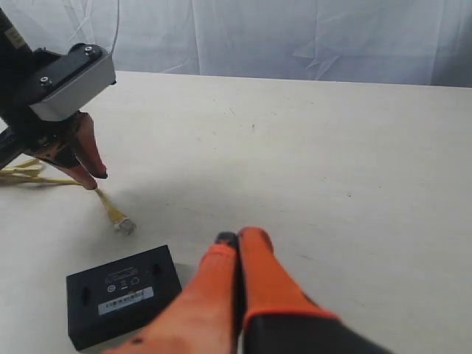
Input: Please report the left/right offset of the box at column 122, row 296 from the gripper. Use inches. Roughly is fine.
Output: Left: 3 in.
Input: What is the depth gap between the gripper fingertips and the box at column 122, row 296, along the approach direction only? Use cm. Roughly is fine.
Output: 13 cm.
